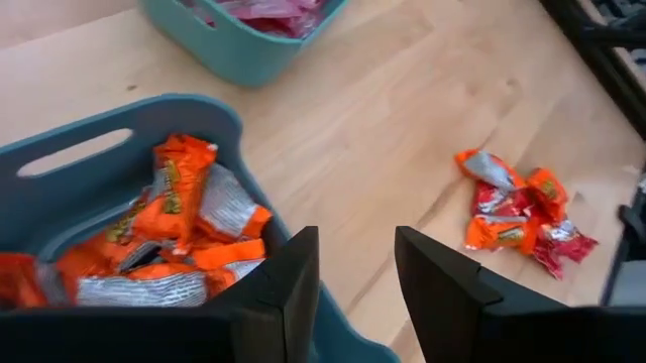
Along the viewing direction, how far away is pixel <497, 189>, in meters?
0.35 meters
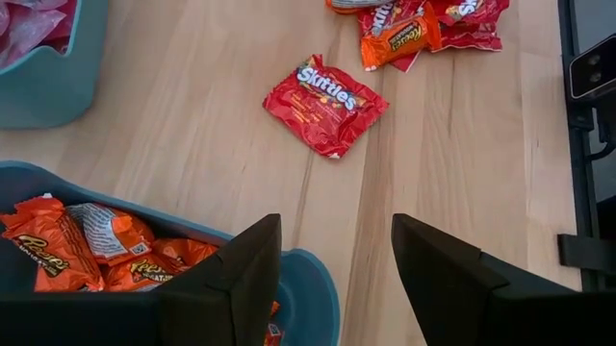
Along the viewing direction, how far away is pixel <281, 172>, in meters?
0.25 meters
